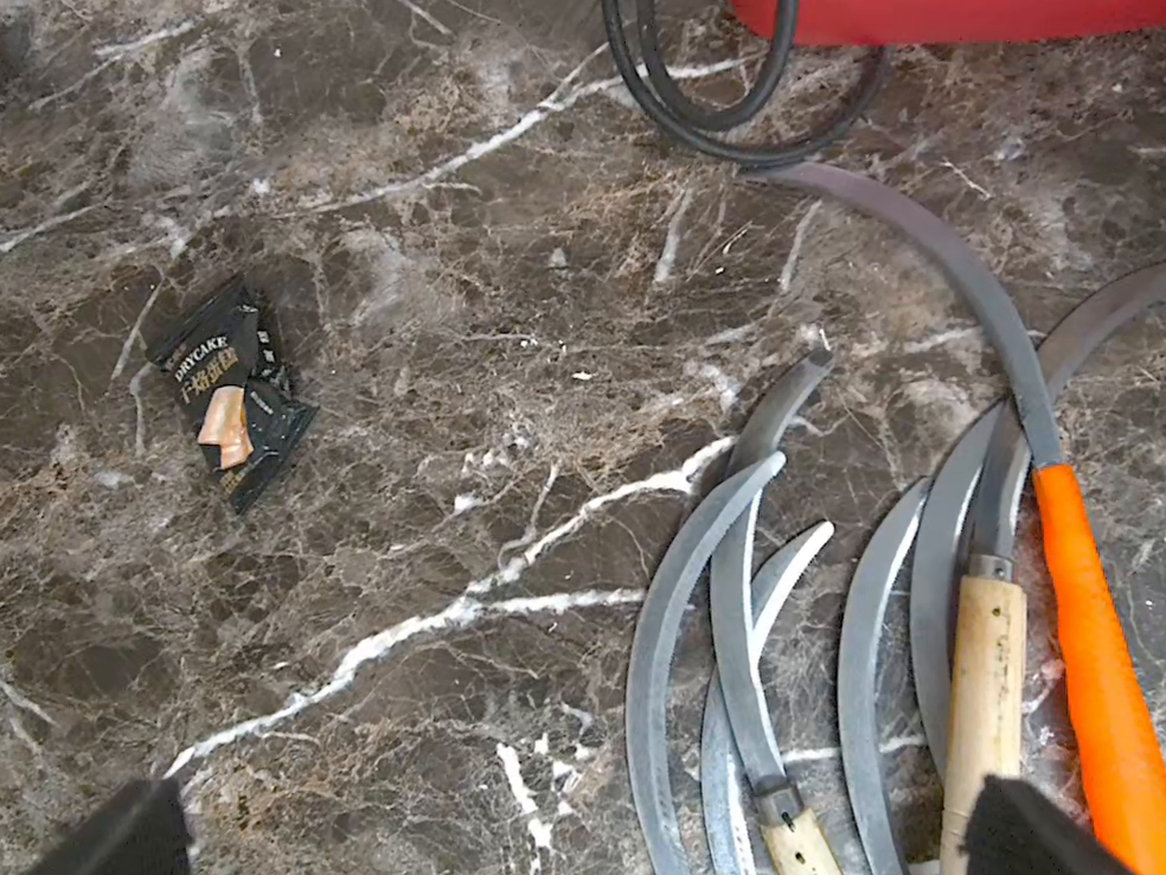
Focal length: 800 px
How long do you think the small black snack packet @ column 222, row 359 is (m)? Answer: 0.075 m.
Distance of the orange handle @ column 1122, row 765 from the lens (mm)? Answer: 289 mm.
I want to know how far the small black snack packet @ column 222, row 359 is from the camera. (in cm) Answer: 32.3 cm.
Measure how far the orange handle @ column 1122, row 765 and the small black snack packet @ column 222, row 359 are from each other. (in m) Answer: 0.370 m.
